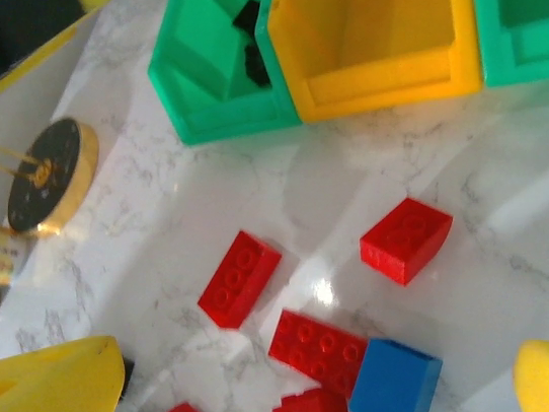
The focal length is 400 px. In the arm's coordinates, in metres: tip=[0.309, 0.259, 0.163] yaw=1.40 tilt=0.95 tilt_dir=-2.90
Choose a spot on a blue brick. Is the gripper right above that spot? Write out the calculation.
Blue brick: pixel (394, 388)
Going straight down, the gripper lands at: (458, 371)
Gap right in the picture: about -0.025 m
Gap up in the picture: about -0.008 m
Picture right, in the arm's axes = (cos(yaw), sin(yaw)) = (cos(1.40), sin(1.40)) = (0.170, 0.985)
Picture up, in the arm's axes = (-sin(yaw), cos(yaw)) = (-0.985, 0.170)
Move = gap right * picture right + gap up * picture up = -0.025 * (0.170, 0.985) + (-0.008) * (-0.985, 0.170) = (0.004, -0.026) m
Goal = tip + move = (0.309, 0.259) + (0.004, -0.026) = (0.313, 0.233) m
Distance to move = sqrt(0.004^2 + (-0.026)^2) = 0.026 m
Lined up (within 0.02 m)? 0.026 >= 0.02, so no
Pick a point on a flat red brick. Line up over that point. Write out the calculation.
Flat red brick: pixel (318, 345)
Going straight down, the gripper lands at: (458, 371)
Gap right in the picture: about -0.072 m
Gap up in the picture: about 0.014 m
Picture right, in the arm's axes = (cos(yaw), sin(yaw)) = (cos(1.40), sin(1.40)) = (0.170, 0.985)
Picture up, in the arm's axes = (-sin(yaw), cos(yaw)) = (-0.985, 0.170)
Move = gap right * picture right + gap up * picture up = -0.072 * (0.170, 0.985) + 0.014 * (-0.985, 0.170) = (-0.026, -0.069) m
Goal = tip + move = (0.309, 0.259) + (-0.026, -0.069) = (0.283, 0.190) m
Distance to move = sqrt((-0.026)^2 + (-0.069)^2) = 0.074 m
Already lined up (within 0.02 m)? 0.074 >= 0.02, so no
